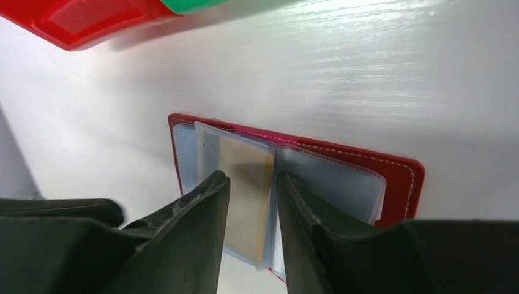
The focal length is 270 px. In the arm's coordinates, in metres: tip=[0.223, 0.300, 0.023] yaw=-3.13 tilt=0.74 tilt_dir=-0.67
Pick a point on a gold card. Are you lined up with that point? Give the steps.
Gold card: pixel (248, 184)
Where the gripper would land, going straight down: (260, 172)
Gap right in the picture ≈ -0.009 m
Gap up in the picture ≈ -0.011 m
Picture right, in the arm's axes = (cos(yaw), sin(yaw)) = (cos(-3.13), sin(-3.13)) = (-1.000, -0.012)
Picture up, in the arm's axes = (-sin(yaw), cos(yaw)) = (0.012, -1.000)
Move = gap right × picture right + gap up × picture up = -0.009 × (-1.000, -0.012) + (-0.011) × (0.012, -1.000) = (0.009, 0.011) m
Goal = tip + move = (0.223, 0.300) + (0.009, 0.011) = (0.232, 0.311) m
Distance to move = √(0.009² + 0.011²) = 0.014 m
Lined up (within 0.02 m)? 0.014 < 0.02, so yes
